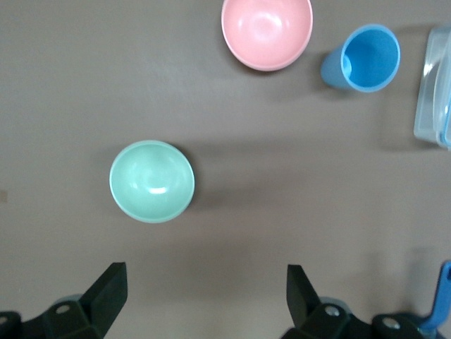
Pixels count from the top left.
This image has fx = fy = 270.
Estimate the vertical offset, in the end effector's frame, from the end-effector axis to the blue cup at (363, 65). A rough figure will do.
Up by 20 centimetres.
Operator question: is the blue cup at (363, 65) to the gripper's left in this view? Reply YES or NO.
NO.
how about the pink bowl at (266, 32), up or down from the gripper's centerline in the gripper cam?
Up.
